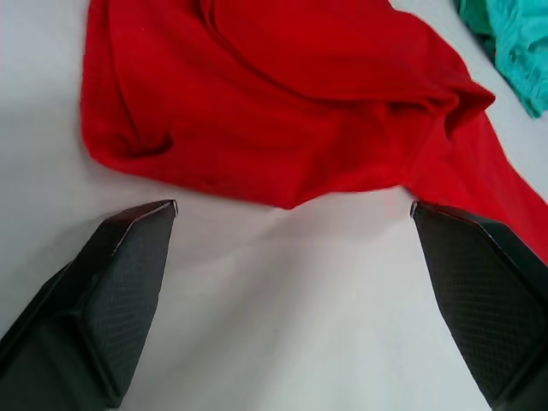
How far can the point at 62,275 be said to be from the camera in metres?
0.060

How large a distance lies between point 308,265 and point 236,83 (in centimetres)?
7.7

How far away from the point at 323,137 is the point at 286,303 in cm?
7.0

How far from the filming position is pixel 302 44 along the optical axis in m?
0.155

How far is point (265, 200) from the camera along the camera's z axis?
12.2 centimetres

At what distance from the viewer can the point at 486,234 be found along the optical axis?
68 mm

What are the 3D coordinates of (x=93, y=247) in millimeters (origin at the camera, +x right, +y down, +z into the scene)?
(-35, 9, 65)

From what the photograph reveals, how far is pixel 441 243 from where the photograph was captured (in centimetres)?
8.5

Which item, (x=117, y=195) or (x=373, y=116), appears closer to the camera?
(x=117, y=195)

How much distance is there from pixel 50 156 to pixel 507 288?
0.358 ft

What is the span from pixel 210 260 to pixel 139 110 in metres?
0.051

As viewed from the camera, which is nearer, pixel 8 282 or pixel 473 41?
pixel 8 282

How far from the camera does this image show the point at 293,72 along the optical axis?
145 mm

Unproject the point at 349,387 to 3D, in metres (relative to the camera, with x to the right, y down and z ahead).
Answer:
(0.027, 0.066, 0.119)

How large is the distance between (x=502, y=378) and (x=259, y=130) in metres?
0.101

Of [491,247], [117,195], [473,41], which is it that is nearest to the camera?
[491,247]

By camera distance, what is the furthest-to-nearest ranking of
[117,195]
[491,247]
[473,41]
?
1. [473,41]
2. [117,195]
3. [491,247]

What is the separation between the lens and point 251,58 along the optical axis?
5.42 inches

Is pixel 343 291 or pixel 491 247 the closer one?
pixel 491 247

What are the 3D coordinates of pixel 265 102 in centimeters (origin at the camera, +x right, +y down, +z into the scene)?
(-0.4, -3.9, 13.1)

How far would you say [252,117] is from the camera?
0.129 meters

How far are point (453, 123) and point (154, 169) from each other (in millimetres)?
186

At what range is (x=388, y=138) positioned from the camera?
0.513 feet
